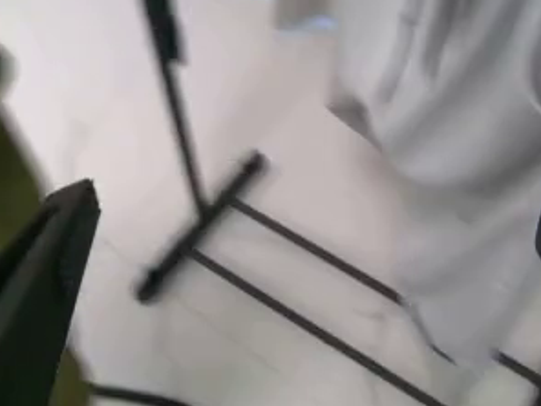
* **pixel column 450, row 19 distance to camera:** 42.3 cm
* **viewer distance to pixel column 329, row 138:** 139.5 cm
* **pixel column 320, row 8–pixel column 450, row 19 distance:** 120.7 cm
